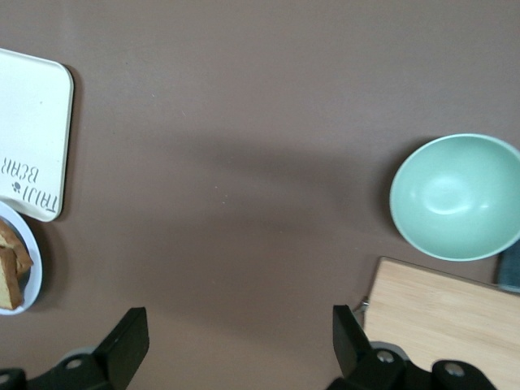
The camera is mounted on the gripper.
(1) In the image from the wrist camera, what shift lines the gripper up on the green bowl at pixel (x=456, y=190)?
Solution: right: 238 mm; up: 43 mm
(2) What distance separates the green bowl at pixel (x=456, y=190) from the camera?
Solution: 362 mm
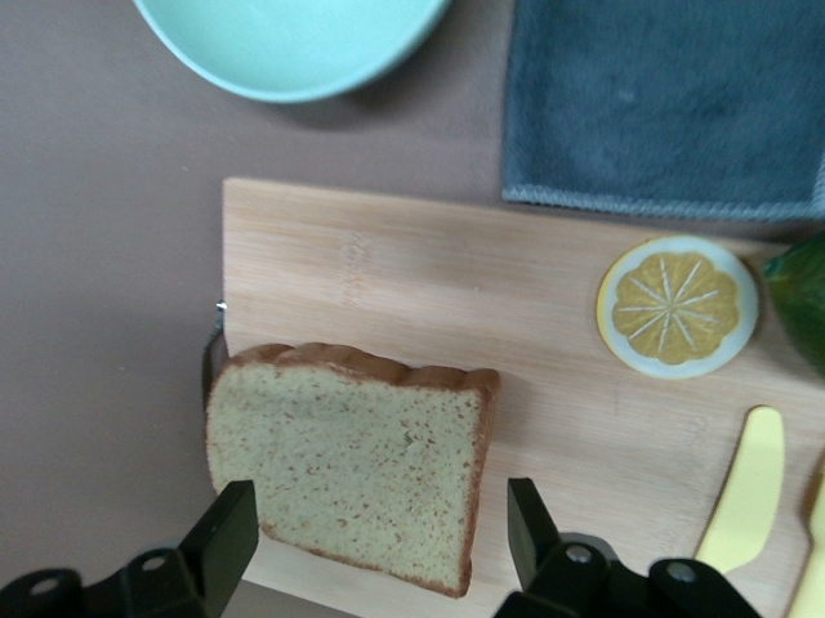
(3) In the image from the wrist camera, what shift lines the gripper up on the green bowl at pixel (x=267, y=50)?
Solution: left: 49 mm; up: 160 mm
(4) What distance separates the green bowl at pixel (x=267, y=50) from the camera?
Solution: 200 mm
